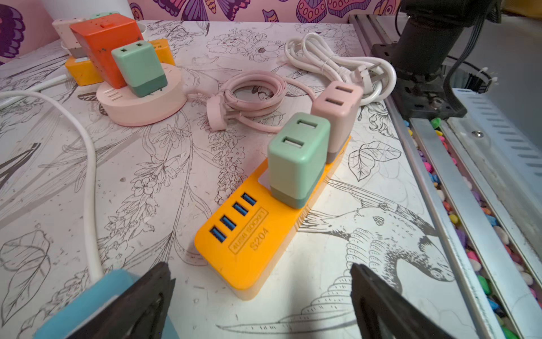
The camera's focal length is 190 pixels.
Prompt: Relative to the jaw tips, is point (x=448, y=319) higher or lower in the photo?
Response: lower

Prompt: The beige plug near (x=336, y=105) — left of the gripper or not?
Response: no

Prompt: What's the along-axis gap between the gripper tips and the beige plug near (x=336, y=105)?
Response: 7.3 cm

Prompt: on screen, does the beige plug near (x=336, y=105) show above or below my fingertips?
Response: above

